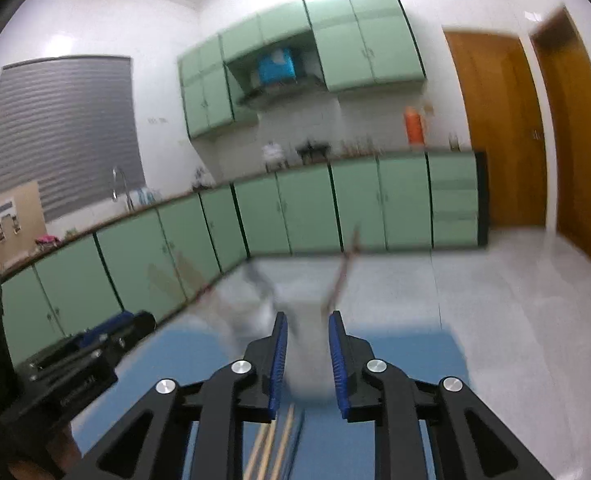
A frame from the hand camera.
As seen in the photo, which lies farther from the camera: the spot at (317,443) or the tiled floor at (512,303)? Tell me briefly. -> I'd go with the tiled floor at (512,303).
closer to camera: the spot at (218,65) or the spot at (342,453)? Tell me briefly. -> The spot at (342,453) is nearer the lens.
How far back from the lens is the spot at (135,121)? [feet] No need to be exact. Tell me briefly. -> It's about 6 feet away.
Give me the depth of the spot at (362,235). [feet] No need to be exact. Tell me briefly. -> Roughly 6 feet from the viewpoint.
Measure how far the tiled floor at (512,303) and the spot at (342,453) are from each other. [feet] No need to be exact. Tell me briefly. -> That's roughly 4 feet.
